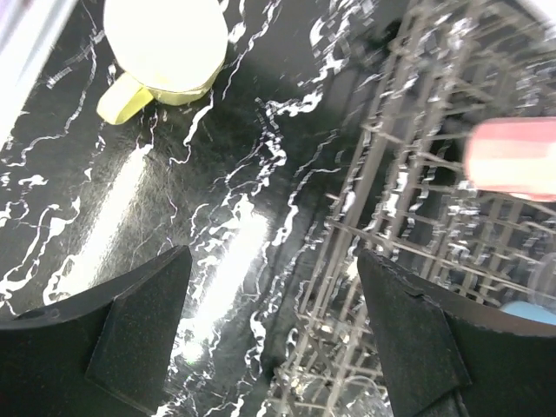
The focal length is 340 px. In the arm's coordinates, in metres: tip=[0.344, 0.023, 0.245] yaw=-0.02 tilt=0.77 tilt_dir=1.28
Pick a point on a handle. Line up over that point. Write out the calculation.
Handle: at (126, 95)
Going straight down, the gripper lands at: (223, 202)
Error right in the image ≈ -0.080 m
Error up in the image ≈ 0.089 m
Image right, in the arm's axes = (cos(yaw), sin(yaw)) = (cos(-0.02), sin(-0.02)) = (1.000, -0.020)
Image up, in the arm's axes = (-sin(yaw), cos(yaw)) = (0.020, 1.000)
Move = error right × image right + error up × image up = -0.080 × (1.000, -0.020) + 0.089 × (0.020, 1.000) = (-0.078, 0.091) m
Goal = tip + move = (0.344, 0.023) + (-0.078, 0.091) = (0.266, 0.114) m
Length of the move = √((-0.078)² + 0.091²) = 0.120 m
Lined up before the move (within 0.02 m)? 0.120 ≥ 0.02, so no
